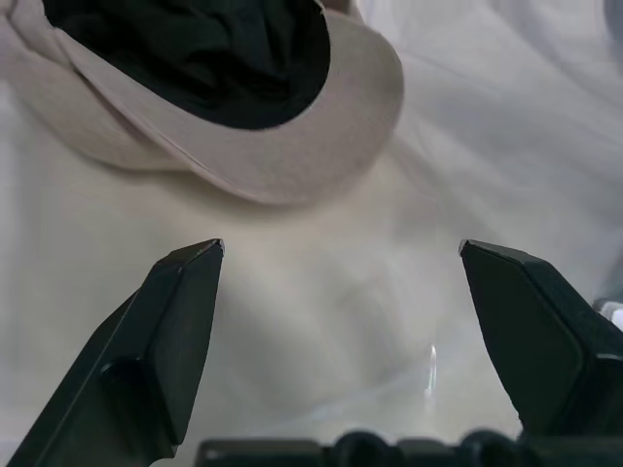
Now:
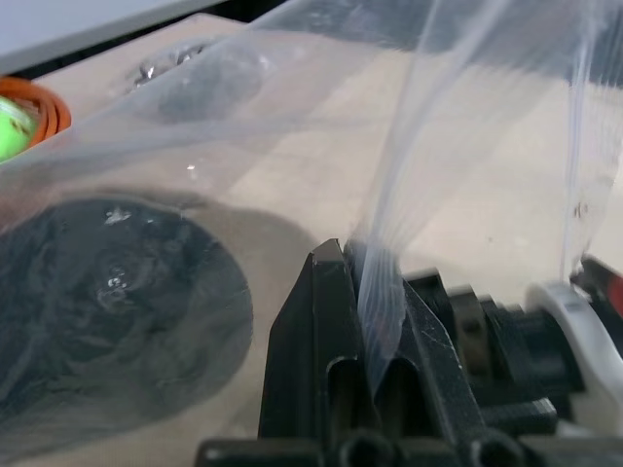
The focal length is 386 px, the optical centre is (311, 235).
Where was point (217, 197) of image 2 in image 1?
out of view
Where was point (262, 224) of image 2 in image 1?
out of view
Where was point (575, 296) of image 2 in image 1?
out of view
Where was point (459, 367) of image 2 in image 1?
on the gripper
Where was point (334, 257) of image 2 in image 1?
on the gripper
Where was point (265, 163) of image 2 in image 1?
out of view
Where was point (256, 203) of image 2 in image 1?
out of view
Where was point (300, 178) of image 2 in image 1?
out of view
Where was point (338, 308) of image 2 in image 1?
on the gripper
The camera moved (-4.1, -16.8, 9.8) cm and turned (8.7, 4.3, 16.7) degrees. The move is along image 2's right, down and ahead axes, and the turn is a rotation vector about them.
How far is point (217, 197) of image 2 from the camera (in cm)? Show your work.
Match in image 1: out of view, so can't triangulate
Depth ~ 27.9 cm
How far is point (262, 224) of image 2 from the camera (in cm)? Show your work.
Match in image 1: out of view, so can't triangulate
Depth ~ 26.4 cm
